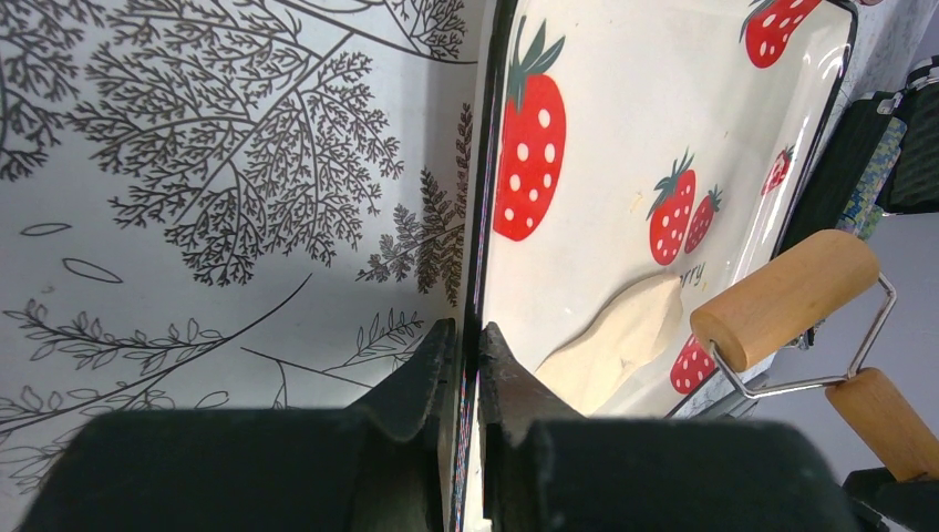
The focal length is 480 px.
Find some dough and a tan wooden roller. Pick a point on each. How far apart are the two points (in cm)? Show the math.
Dough: pixel (627, 337), depth ~ 24.6 cm
Tan wooden roller: pixel (761, 313), depth ~ 24.0 cm
Offset across the image ~ 6.8 cm
Depth offset = 24.6 - 24.0 = 0.6 cm
Total distance = sqrt(offset across the image**2 + depth offset**2) = sqrt(6.8**2 + 0.6**2) = 6.8 cm
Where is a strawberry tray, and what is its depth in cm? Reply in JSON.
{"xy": [660, 100], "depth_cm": 19.4}
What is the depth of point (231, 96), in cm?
8.8
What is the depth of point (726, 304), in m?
0.245
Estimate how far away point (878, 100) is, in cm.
43.6
